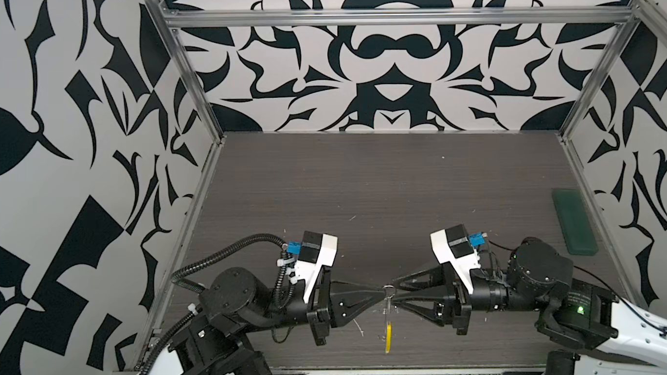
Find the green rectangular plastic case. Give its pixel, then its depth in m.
(573, 212), 1.031 m
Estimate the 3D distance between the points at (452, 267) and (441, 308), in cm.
7.2
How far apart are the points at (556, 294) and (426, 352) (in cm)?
44.7
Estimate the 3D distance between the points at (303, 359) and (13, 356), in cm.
48.1
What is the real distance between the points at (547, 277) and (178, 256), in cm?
94.3
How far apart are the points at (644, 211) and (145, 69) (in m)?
1.286
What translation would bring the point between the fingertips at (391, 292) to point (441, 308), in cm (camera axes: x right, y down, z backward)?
6.7, 1.5, 2.2
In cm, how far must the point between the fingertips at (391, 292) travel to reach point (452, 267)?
10.5
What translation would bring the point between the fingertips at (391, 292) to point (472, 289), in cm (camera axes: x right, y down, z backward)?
10.4, -1.6, 3.8
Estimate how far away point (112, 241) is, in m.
0.792
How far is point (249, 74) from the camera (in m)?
1.091
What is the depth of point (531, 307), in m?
0.499
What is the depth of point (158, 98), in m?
0.950
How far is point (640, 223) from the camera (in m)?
0.945
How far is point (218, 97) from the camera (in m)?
1.155
